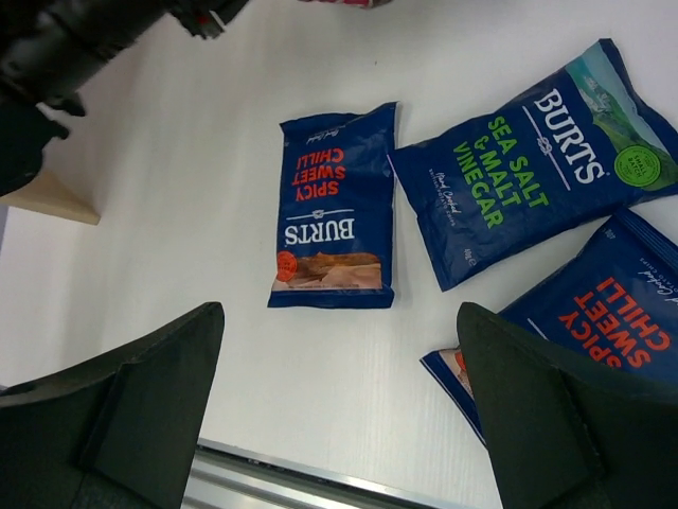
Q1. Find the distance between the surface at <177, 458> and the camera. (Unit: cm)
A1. Close to 11.0 centimeters.

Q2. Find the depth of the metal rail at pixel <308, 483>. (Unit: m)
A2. It's 0.387 meters away.

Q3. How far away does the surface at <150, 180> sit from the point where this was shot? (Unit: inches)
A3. I'd say 21.5 inches.

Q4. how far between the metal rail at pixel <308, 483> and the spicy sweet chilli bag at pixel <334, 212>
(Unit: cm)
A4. I'd say 25.4 centimeters.

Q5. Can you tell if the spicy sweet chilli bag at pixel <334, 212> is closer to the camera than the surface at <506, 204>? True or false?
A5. False.

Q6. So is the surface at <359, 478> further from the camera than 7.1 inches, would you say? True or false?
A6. True.

